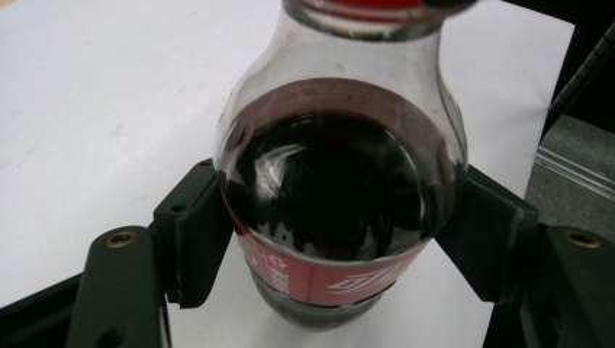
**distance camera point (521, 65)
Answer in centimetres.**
Approximately 30.3 centimetres.

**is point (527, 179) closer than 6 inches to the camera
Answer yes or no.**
No.

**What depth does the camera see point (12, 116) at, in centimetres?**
Approximately 23.7 centimetres.

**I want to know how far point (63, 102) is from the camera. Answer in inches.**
Approximately 9.8 inches.

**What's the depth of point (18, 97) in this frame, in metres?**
Approximately 0.248 metres.

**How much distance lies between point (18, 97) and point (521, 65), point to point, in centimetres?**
Approximately 44.3 centimetres.

